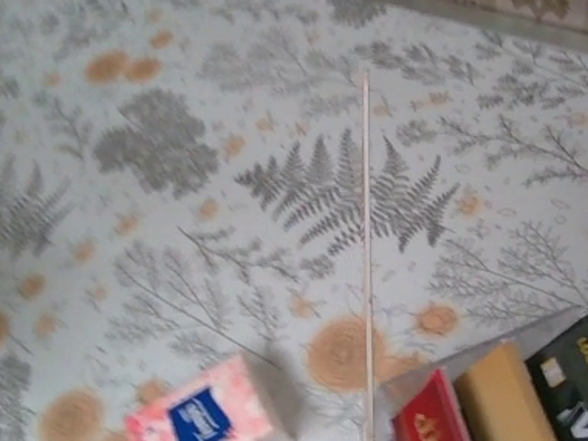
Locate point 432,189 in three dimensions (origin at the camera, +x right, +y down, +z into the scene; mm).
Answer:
(90, -20, 388)

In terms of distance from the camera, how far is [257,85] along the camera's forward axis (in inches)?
19.49

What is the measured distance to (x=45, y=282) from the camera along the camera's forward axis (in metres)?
0.443

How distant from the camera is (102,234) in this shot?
45.2 cm

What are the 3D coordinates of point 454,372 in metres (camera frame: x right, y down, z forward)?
(0.074, 0.070, 0.271)

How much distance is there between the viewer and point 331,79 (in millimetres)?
474

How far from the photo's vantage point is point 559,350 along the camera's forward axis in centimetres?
24.8

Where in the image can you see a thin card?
(365, 271)

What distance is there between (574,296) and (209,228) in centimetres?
24.1

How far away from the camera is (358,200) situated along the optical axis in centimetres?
40.1

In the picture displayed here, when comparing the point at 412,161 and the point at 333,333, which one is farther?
the point at 412,161

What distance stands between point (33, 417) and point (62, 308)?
0.074m

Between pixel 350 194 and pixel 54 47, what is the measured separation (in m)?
0.364

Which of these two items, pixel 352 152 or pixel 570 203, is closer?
pixel 570 203

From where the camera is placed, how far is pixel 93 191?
482mm

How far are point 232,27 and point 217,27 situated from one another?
0.051 feet

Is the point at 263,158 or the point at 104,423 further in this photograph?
the point at 263,158

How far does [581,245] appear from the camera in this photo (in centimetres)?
33.4
